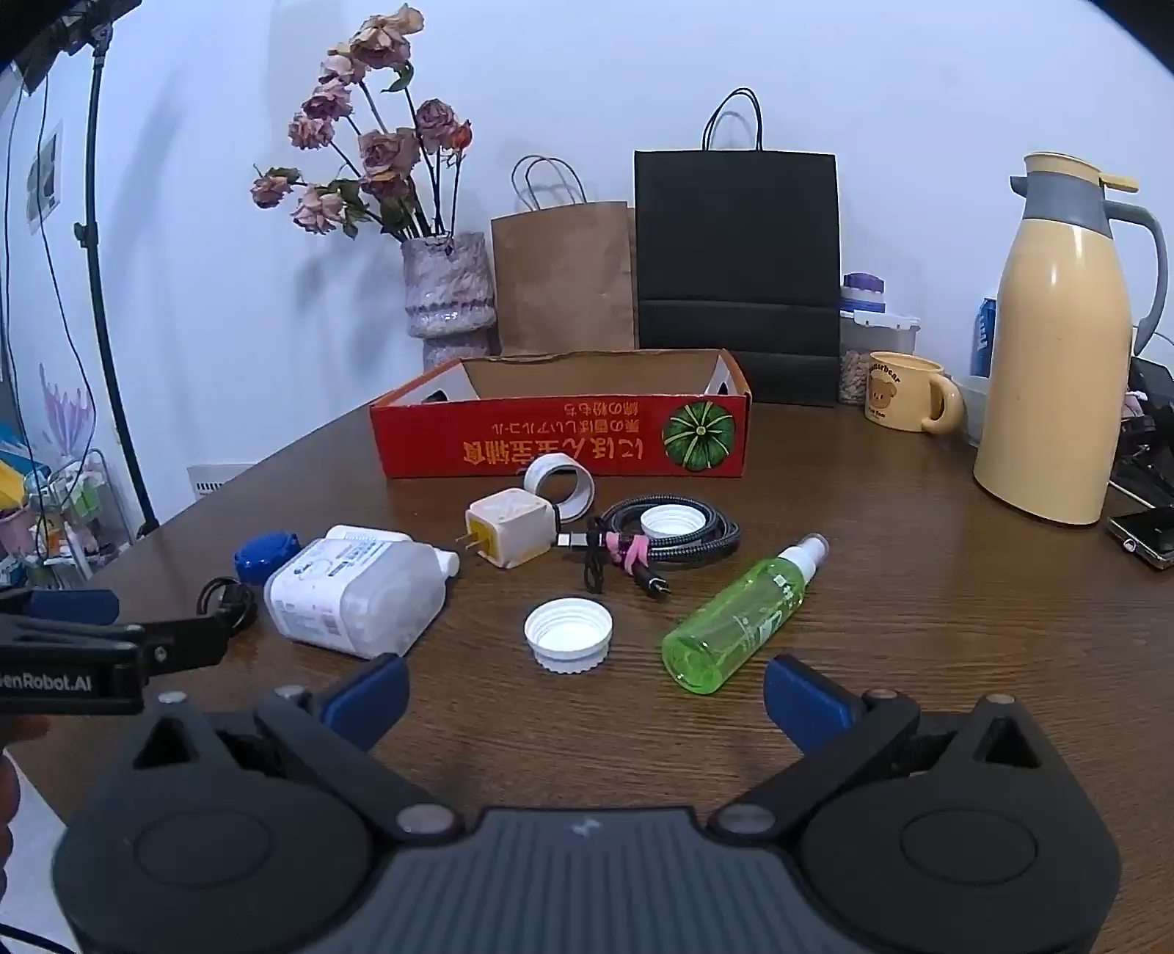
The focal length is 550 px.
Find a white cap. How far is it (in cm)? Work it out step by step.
Pixel: (569, 634)
Opposite edges: (524, 635), (613, 635)
Size in the image = 613 - 524 = 89 px
Real size ≈ 4.0 cm
Distance = focal length × real size / size in the image = 550 × 4.0 / 89 = 24.7 cm
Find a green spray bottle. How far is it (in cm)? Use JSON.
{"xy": [740, 616], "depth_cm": 23.6}
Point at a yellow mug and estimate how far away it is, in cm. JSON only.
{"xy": [905, 391], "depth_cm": 51.3}
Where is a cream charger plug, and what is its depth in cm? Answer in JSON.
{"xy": [509, 538], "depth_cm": 32.0}
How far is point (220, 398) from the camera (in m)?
1.002
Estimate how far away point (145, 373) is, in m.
1.034
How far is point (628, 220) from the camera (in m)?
0.639
